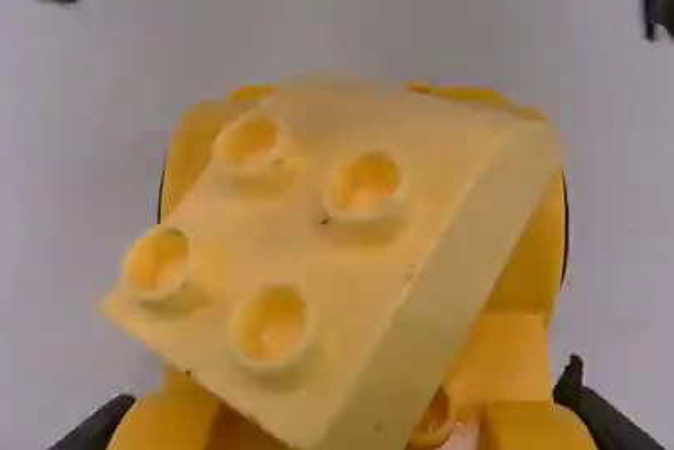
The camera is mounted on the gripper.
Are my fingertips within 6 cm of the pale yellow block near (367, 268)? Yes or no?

Yes.

